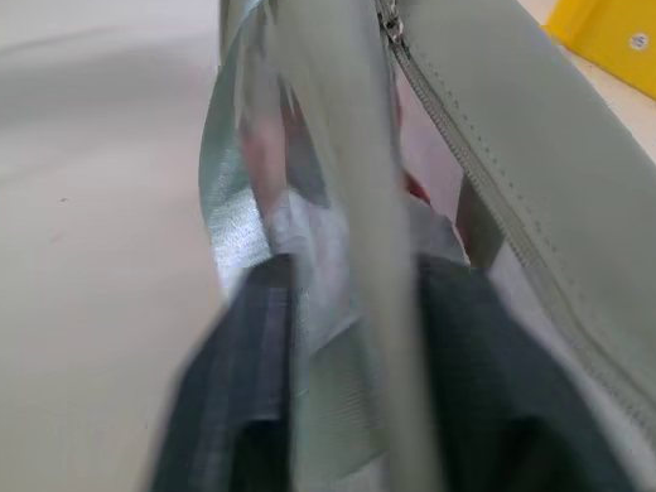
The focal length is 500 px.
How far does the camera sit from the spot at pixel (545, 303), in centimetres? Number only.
8.8
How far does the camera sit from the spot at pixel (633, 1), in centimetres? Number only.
39.5
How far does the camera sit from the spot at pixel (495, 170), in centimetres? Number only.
10.0
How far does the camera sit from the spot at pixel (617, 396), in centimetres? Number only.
8.0
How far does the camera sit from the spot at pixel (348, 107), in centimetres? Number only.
8.1
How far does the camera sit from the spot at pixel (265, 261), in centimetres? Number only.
8.0
